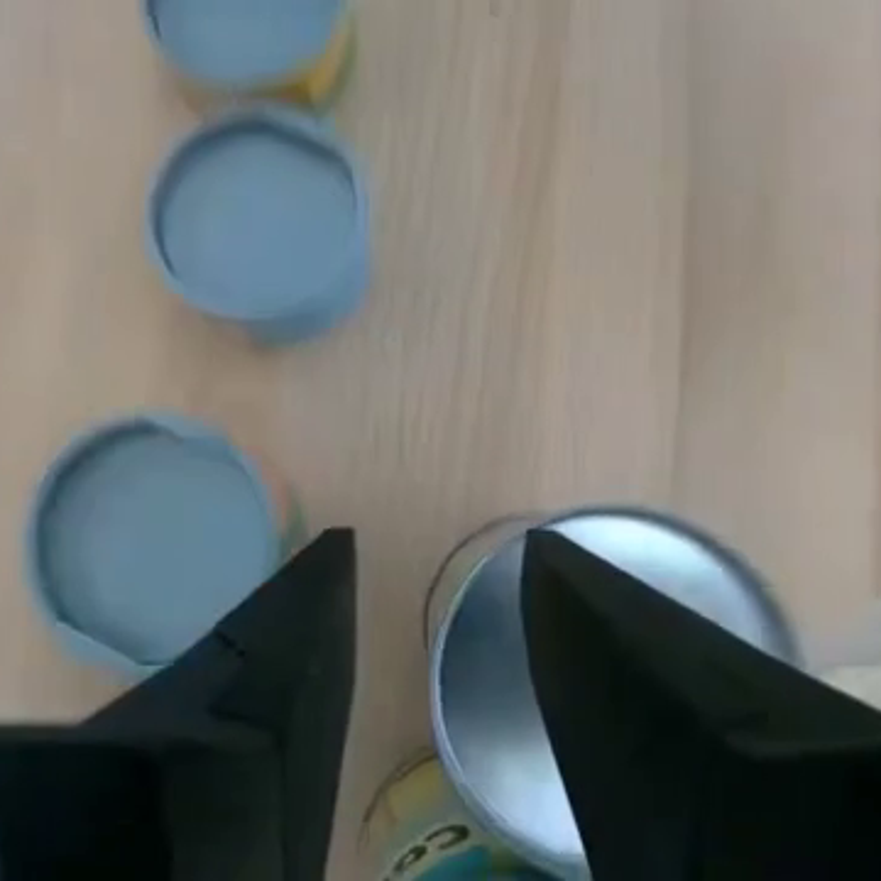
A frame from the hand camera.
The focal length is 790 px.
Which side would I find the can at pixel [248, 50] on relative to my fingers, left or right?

left

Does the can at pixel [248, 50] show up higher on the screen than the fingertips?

yep

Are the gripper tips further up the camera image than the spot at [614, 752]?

yep

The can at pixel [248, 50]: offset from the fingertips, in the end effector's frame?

left: 4.9 centimetres; up: 8.1 centimetres; forward: 16.6 centimetres

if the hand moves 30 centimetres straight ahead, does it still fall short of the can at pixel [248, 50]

nope

